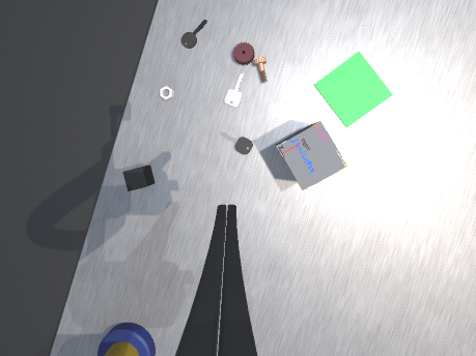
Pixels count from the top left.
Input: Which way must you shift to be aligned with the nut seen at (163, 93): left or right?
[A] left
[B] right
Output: [A] left
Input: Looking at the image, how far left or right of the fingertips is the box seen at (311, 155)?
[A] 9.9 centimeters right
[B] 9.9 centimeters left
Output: [A] 9.9 centimeters right
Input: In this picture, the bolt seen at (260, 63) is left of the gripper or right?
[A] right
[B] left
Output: [A] right
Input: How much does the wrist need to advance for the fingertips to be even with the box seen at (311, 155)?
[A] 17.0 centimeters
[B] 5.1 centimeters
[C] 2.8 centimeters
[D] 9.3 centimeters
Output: [A] 17.0 centimeters
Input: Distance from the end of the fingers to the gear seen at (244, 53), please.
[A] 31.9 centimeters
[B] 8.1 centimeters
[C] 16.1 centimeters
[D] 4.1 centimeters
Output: [A] 31.9 centimeters
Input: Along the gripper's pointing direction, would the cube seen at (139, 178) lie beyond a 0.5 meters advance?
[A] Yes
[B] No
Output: [B] No
